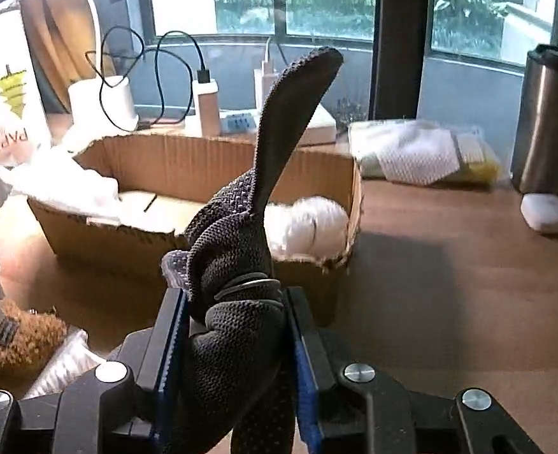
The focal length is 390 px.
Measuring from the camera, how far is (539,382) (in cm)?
21.8

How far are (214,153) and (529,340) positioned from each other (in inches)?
12.34

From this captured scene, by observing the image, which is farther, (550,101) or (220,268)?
(550,101)

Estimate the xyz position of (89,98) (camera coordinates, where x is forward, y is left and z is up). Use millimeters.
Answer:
(469, 256, 173)

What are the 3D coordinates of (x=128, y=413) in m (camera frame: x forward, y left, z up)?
(0.070, 0.030, -0.039)

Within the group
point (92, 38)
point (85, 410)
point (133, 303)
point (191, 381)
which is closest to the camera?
point (85, 410)

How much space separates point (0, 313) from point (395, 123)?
0.439m

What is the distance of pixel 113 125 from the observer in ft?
1.514

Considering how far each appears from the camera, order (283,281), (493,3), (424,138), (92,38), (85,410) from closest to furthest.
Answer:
(85,410), (283,281), (424,138), (92,38), (493,3)

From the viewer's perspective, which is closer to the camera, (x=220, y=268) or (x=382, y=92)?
(x=220, y=268)

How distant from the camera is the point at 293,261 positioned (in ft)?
0.764

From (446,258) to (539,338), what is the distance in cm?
11.1

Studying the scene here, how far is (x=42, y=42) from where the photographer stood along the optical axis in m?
0.457

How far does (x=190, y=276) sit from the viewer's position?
116 millimetres

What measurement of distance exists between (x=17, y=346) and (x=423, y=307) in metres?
0.293

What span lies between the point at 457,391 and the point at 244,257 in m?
0.199

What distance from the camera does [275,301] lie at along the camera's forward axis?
4.21 inches

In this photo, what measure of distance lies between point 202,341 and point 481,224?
0.343 m

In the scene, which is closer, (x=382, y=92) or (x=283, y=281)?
(x=283, y=281)

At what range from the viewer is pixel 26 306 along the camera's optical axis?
272 mm

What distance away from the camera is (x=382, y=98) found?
1.804 ft

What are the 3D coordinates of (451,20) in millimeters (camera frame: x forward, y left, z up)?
(573, -314, 349)

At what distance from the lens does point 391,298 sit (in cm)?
29.2
